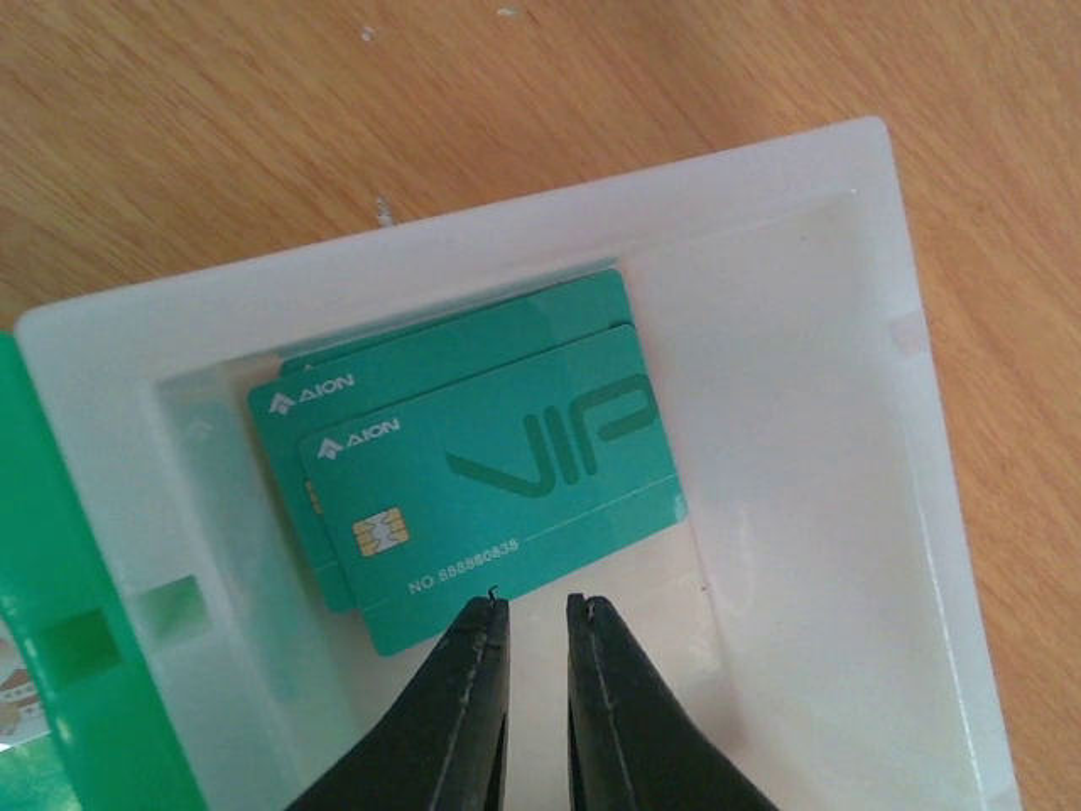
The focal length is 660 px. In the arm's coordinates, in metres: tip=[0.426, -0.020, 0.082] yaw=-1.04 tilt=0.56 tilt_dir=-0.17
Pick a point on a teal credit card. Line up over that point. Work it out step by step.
Teal credit card: at (509, 477)
Where the gripper would land: (438, 535)
Error right in the image ≈ 0.017 m
Error up in the image ≈ 0.013 m
Image right, in the arm's axes = (cos(yaw), sin(yaw)) = (cos(-1.04), sin(-1.04)) = (0.506, -0.862)
Image up, in the arm's axes = (-sin(yaw), cos(yaw)) = (0.862, 0.506)
Move = error right × image right + error up × image up = 0.017 × (0.506, -0.862) + 0.013 × (0.862, 0.506) = (0.020, -0.008) m
Goal = tip + move = (0.426, -0.020) + (0.020, -0.008) = (0.446, -0.028) m
Distance to move = √(0.020² + (-0.008)²) = 0.022 m
Already lined up (within 0.02 m)? 0.022 ≥ 0.02, so no
